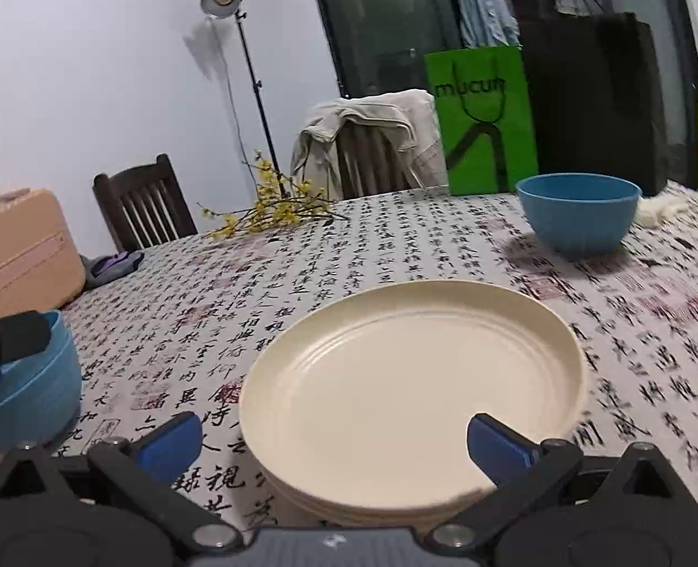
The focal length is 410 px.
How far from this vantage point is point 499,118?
2.151ft

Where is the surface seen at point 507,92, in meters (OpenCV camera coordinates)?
(0.280, -0.344, 0.631)

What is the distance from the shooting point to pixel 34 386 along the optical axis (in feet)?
0.80

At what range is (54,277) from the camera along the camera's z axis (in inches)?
25.24

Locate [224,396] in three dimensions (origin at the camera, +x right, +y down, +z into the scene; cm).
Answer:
(-10.0, 9.0, 30.8)

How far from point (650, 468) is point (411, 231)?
546 millimetres

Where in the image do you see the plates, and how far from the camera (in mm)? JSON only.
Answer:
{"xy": [412, 391], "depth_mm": 249}

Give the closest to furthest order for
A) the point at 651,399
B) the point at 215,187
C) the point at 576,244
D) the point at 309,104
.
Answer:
the point at 651,399, the point at 576,244, the point at 215,187, the point at 309,104

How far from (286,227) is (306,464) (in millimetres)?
623

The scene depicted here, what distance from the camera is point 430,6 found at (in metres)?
1.85

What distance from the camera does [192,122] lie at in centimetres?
164.6

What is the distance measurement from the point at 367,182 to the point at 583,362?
136.5cm

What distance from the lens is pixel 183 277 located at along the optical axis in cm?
63.4

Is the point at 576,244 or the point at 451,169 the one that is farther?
the point at 451,169

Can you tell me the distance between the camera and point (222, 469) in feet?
0.77

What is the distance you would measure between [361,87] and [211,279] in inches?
72.46

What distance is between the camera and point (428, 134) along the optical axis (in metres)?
1.34

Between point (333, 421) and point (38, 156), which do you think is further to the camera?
point (38, 156)
